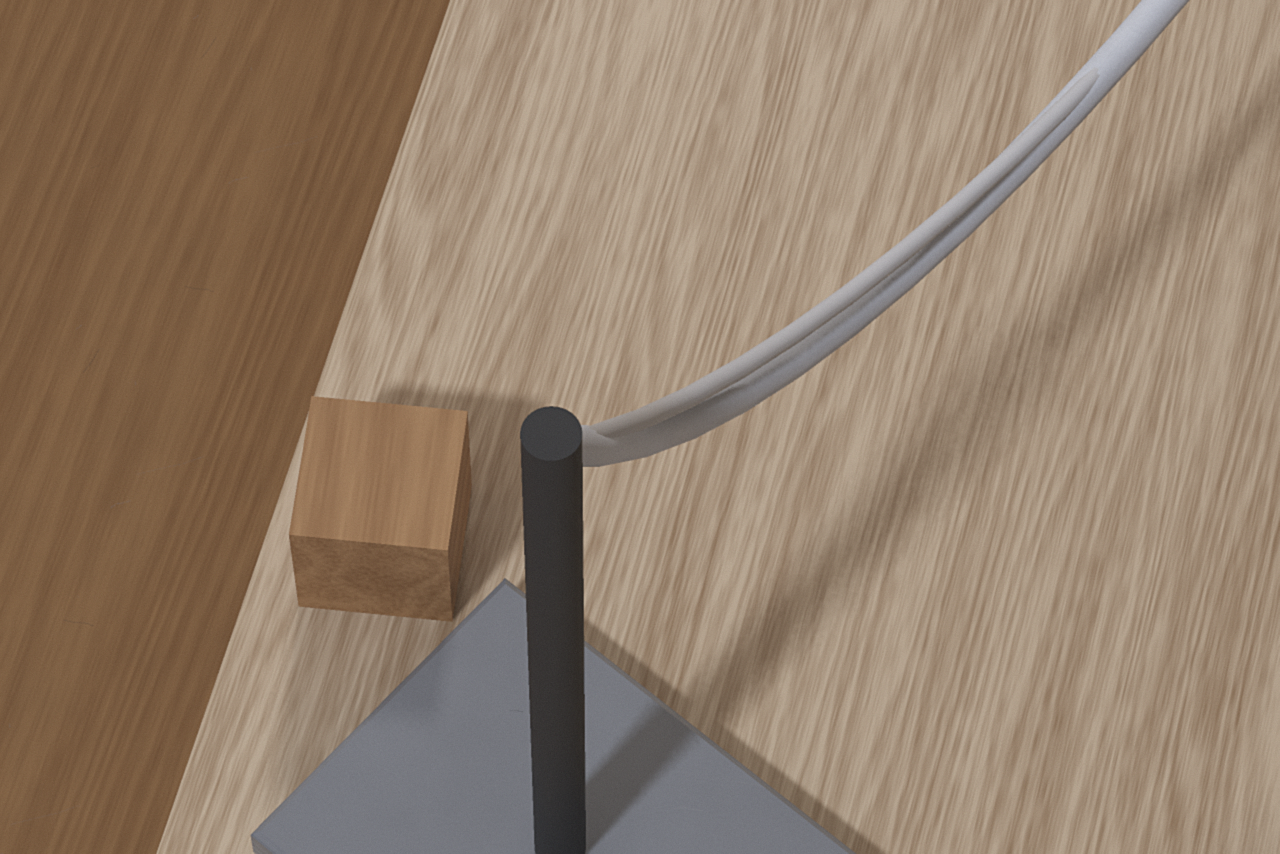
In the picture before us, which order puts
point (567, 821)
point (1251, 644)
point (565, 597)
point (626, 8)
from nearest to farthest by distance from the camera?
1. point (565, 597)
2. point (567, 821)
3. point (1251, 644)
4. point (626, 8)

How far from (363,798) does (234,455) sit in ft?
3.265

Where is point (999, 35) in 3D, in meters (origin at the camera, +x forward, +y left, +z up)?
(1.247, -0.103, 0.112)

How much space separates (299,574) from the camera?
1.140 meters

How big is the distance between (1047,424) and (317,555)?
8.07 inches

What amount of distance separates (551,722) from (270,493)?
1.072 meters

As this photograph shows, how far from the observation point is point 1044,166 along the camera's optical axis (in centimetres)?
122.5

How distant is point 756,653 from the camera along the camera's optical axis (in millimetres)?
1151

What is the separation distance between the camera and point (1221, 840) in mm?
1126

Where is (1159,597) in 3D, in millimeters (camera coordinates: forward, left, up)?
(1160, -138, -45)

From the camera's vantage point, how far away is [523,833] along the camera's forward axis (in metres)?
1.109

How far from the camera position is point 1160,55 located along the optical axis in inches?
48.97

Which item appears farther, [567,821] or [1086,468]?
[1086,468]

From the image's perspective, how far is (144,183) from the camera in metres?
2.172

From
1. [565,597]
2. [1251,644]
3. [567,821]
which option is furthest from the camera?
[1251,644]

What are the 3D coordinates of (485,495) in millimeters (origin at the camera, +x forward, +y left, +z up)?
(1173, 42, -18)

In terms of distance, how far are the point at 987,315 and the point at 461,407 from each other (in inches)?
5.80

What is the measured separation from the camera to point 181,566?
2.068m

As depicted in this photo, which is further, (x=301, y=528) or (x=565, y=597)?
(x=301, y=528)

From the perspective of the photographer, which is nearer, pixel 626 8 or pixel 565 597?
pixel 565 597

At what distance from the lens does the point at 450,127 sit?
1.230 metres

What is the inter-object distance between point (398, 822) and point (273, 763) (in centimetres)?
4.4

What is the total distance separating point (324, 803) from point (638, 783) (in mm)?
80
